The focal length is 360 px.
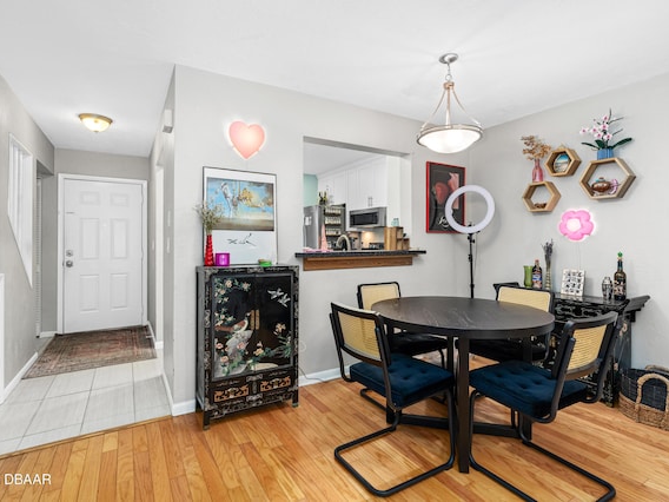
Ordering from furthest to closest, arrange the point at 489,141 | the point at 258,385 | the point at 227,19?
1. the point at 489,141
2. the point at 258,385
3. the point at 227,19

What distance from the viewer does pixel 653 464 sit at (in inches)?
79.8

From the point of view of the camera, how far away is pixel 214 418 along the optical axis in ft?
8.19

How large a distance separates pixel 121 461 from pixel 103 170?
4.19 metres

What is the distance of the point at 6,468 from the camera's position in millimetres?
1977

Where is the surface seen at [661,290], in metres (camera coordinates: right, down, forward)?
(2.54, 0.31, 2.83)

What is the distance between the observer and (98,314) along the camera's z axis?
497 cm

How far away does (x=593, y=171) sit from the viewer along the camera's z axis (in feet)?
10.4

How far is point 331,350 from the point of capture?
3.29 m

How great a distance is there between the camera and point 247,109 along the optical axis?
9.43ft

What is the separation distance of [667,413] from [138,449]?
11.1 ft

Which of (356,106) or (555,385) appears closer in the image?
(555,385)

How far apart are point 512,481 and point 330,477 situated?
0.94 meters

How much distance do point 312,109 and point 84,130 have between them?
2.72 m

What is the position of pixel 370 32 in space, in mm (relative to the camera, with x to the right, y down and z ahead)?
(222, -1350, 2244)

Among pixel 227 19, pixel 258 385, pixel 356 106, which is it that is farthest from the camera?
pixel 356 106

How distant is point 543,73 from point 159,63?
2862mm

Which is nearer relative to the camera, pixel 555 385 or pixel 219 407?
pixel 555 385

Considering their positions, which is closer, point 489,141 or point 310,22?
point 310,22

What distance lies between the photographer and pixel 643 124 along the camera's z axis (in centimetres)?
290

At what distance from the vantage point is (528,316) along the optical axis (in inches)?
84.6

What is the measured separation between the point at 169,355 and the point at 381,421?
1717 millimetres

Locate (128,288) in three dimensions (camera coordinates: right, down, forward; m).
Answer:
(-2.91, 0.52, 5.14)
